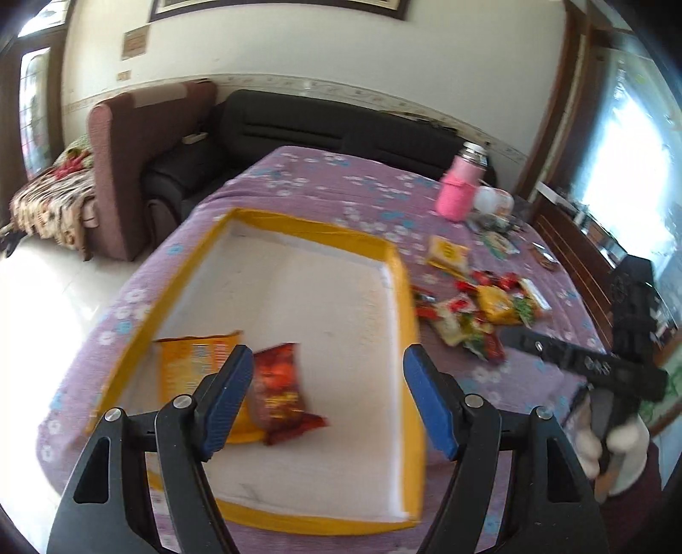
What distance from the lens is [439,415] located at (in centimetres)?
7.1

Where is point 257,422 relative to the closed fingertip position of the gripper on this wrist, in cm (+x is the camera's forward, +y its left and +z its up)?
(3.6, 5.1, -6.9)

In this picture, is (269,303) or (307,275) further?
(307,275)

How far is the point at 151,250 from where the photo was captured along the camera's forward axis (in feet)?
4.20

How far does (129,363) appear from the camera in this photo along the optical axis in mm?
155

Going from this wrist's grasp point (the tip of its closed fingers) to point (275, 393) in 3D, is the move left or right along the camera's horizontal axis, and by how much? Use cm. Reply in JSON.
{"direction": "left", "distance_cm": 3.8}

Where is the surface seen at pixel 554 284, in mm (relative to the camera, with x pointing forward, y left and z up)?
(459, -545, -10)

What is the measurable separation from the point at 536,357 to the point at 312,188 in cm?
51.4

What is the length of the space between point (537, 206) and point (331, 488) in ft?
5.82

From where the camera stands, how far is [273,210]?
0.40 meters

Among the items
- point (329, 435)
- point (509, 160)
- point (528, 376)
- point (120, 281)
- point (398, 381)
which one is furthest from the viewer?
point (509, 160)

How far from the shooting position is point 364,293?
1.039ft

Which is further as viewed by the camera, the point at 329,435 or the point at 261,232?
the point at 261,232

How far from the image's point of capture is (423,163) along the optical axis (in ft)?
4.67

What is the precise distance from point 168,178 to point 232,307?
3.755 ft

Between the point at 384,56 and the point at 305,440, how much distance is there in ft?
6.29

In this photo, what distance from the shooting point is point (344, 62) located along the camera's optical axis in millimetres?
1270

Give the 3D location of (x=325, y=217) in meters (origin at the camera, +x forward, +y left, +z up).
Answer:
(0.424, 0.005, 0.102)

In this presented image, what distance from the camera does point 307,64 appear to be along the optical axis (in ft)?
4.23

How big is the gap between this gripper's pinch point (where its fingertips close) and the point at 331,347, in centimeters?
12.4

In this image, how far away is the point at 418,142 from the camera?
138.7 centimetres

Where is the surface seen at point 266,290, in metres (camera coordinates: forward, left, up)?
(0.288, 0.069, -0.012)

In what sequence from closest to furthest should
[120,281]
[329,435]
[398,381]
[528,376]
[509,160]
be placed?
[329,435] < [398,381] < [528,376] < [120,281] < [509,160]

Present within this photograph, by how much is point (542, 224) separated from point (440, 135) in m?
0.83

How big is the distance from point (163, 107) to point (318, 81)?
0.98 m

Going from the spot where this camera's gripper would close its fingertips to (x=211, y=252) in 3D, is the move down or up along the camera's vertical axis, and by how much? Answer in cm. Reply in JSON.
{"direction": "up", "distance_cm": 6.6}

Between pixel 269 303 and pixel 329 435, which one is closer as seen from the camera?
pixel 329 435
